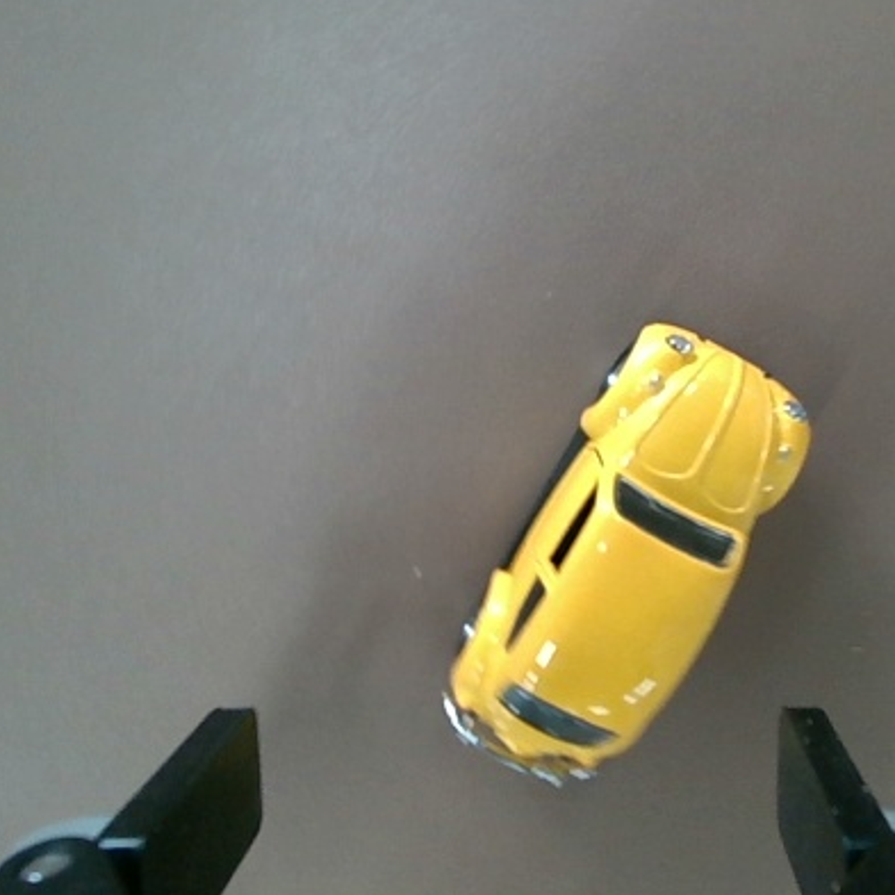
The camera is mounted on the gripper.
Relative to the gripper, is the yellow beetle car on the left?
=> No
How far does the hand need to go straight ahead to be even with the yellow beetle car? (in cm)
=> 1.5 cm more.
